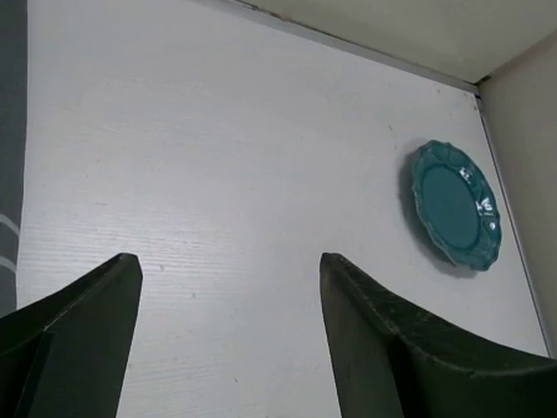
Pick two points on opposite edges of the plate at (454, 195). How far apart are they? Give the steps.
Real size: about 20.1 cm
Edge pixels: (422, 146), (490, 265)
Apparent size = sqrt((490 - 422)^2 + (265 - 146)^2) = 137 px
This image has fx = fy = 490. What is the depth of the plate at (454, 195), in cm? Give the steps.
Depth = focal length * real size / apparent size = 490 * 20.1 / 137 = 71.9 cm
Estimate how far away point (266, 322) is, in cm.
49.9
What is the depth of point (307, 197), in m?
0.582
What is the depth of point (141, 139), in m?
0.486
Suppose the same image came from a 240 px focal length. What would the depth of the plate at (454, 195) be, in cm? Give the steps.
Depth = focal length * real size / apparent size = 240 * 20.1 / 137 = 35.2 cm
